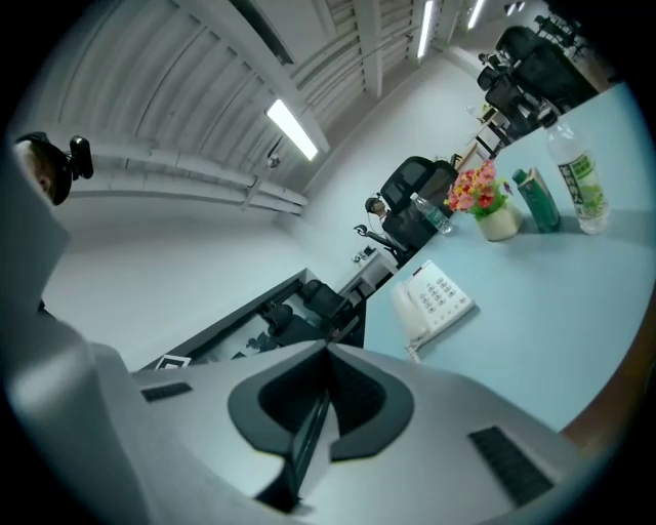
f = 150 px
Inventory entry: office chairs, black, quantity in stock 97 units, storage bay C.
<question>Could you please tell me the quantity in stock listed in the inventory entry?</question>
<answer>97 units</answer>
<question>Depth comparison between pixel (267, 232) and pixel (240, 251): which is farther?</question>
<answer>Pixel (267, 232).</answer>
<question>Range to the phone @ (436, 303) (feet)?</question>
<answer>1.0 ft.</answer>
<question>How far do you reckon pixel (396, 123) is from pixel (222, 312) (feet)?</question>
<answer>13.4 ft.</answer>
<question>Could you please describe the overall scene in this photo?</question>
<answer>The photo shows an office-like room with white walls, a ridged ceiling and bright strip lights, seen at a tilt. A pale blue table holds several everyday items, including flowers and bottles, and there are dark office chairs in the background. Part of a gripper fills the bottom of the view.</answer>
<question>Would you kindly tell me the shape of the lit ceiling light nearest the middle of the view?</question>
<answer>A long, thin rectangle</answer>
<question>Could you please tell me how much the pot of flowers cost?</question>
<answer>I'm afraid the photo can't show what the pot of flowers cost.</answer>
